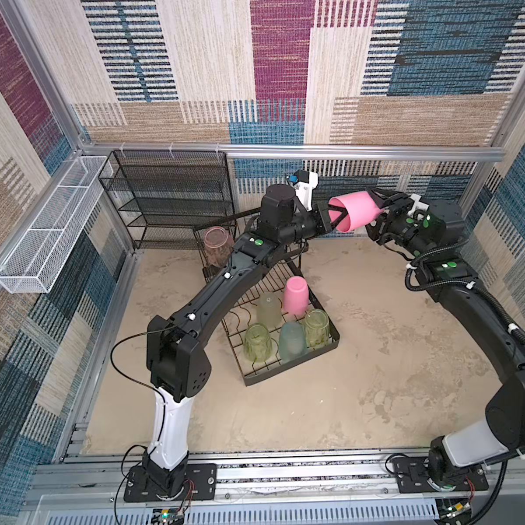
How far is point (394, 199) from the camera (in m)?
0.682
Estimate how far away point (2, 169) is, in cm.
69.2
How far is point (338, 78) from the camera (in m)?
0.837
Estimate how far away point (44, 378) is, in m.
0.806
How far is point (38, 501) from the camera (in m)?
0.729
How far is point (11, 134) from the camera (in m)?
0.715
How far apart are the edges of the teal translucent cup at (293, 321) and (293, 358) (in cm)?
11.3
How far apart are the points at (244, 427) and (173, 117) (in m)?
0.835
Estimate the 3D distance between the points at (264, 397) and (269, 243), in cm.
45.7
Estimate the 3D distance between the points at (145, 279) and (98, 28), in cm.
69.5
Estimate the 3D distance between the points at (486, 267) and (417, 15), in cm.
73.8
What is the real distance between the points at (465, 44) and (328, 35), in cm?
32.8
